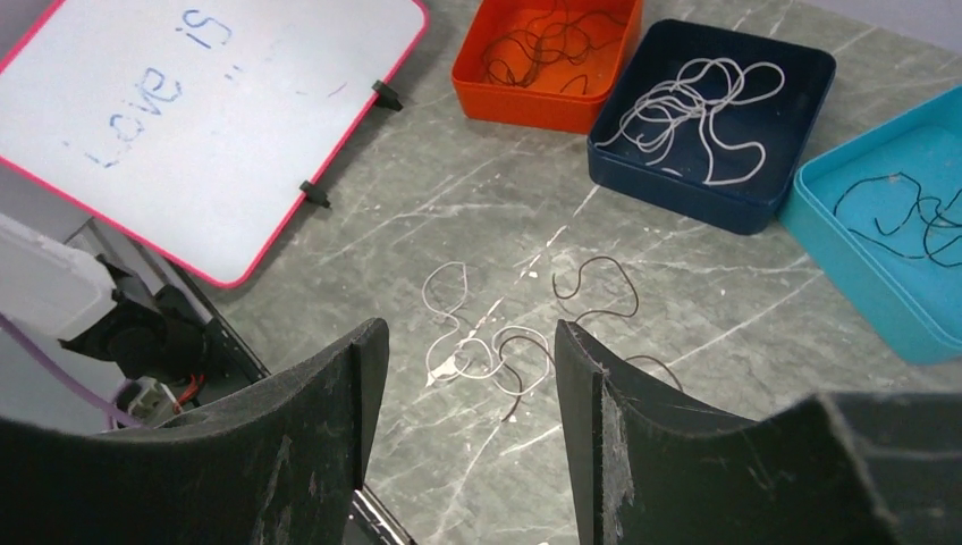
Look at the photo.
How far forward is the navy tray @ (736, 207), measured from the fingertips along where the gripper points? (in centimetres)
Answer:
24.3cm.
Am I to the right of the navy tray @ (736, 207), meaning I should slide left? Answer yes or no.
Answer:
No.
